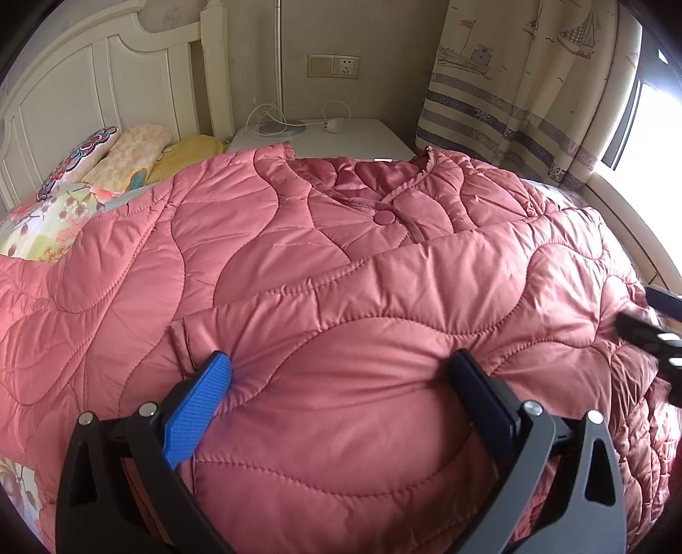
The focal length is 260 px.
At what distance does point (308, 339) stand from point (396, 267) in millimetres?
50

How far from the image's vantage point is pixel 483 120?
509 millimetres

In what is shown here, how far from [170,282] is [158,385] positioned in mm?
59

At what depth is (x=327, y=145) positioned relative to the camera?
614 millimetres

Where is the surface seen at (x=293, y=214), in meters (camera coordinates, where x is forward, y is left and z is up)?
(0.167, 0.030, 0.043)

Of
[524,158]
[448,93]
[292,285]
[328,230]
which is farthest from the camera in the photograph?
[448,93]

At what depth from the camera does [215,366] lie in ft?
0.291

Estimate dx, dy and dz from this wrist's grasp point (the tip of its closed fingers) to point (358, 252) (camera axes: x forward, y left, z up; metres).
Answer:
(0.018, -0.011, 0.051)

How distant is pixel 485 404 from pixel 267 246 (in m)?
0.134

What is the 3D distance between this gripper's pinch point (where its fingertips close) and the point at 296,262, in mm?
51

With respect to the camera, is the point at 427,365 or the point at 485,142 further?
the point at 485,142

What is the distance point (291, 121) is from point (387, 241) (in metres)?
0.768

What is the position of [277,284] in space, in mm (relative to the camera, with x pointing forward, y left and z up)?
(131, 31, -2)

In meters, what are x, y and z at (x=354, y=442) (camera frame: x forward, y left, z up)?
(0.082, -0.005, -0.058)

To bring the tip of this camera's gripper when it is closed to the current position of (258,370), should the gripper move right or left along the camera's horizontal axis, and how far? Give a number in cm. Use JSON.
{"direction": "left", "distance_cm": 3.3}

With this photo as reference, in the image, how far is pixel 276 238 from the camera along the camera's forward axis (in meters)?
0.152

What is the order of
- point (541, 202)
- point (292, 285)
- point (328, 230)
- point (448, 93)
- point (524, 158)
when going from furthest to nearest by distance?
point (448, 93) > point (524, 158) > point (541, 202) > point (328, 230) > point (292, 285)

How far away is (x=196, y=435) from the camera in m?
0.071

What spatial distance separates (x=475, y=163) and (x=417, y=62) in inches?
29.81

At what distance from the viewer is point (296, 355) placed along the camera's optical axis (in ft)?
0.329

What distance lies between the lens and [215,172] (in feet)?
0.609

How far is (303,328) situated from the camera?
106 mm

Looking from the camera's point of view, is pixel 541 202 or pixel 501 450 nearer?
pixel 501 450

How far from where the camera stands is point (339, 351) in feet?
0.325

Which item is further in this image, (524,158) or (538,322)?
(524,158)

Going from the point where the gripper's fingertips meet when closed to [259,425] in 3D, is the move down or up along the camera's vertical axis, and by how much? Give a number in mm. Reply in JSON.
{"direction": "down", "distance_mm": 20}

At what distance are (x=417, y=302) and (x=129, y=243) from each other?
0.181m
